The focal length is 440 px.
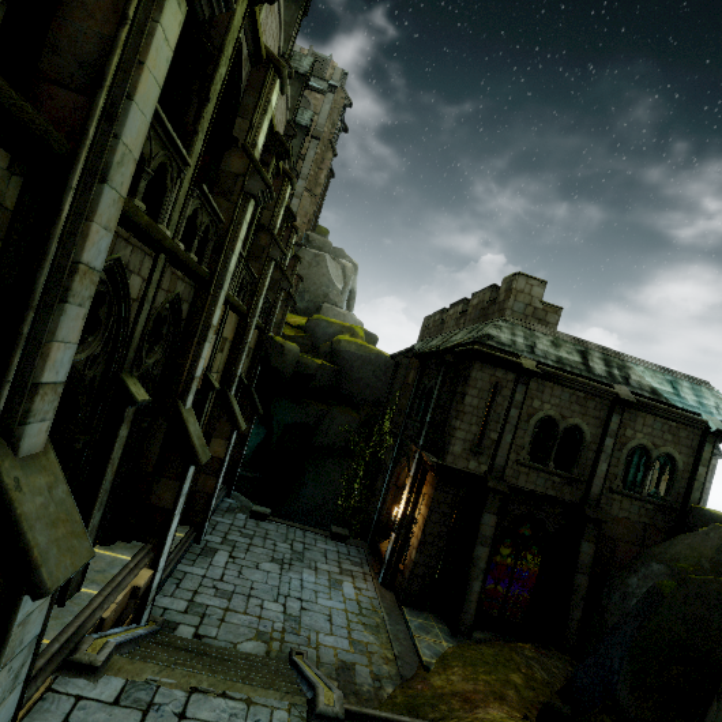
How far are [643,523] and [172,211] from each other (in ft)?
60.0

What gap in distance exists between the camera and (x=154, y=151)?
21.1ft

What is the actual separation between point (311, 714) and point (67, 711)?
11.3ft

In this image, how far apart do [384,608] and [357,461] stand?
11.1 m

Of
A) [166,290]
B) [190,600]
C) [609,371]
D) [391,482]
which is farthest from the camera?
[391,482]

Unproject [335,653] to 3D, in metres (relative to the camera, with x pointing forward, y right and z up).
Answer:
(11.97, -0.69, -8.18)

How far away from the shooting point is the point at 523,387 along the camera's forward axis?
1563 centimetres

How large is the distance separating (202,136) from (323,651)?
12.8m

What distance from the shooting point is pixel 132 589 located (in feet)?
28.7

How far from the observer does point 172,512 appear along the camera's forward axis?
33.2 feet

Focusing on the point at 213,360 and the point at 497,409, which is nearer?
the point at 213,360

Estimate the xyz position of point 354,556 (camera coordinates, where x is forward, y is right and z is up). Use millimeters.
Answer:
(19229, -251, -8751)

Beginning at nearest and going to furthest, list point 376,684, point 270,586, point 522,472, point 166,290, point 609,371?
point 166,290 → point 376,684 → point 270,586 → point 522,472 → point 609,371

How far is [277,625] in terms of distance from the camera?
489 inches

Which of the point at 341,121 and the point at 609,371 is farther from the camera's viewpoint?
the point at 341,121

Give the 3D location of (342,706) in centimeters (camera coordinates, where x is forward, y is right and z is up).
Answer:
(700, -29, -567)

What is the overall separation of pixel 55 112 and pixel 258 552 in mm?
15888

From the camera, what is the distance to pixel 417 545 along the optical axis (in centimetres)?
1555

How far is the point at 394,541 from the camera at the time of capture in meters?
17.0

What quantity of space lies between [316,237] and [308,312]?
689cm

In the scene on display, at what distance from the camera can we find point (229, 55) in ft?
26.6

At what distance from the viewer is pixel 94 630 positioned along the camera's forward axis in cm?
739
